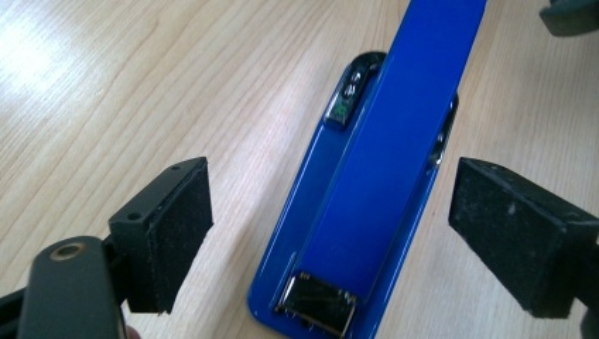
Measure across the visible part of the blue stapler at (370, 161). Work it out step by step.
Real span ≈ 5.4 cm
Endpoints: (312, 138), (432, 186)
Apparent span = √((432 − 312)² + (186 − 138)²) = 129 px
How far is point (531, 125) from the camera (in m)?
0.15
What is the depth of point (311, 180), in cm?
13.1
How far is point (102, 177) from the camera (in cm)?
13.9
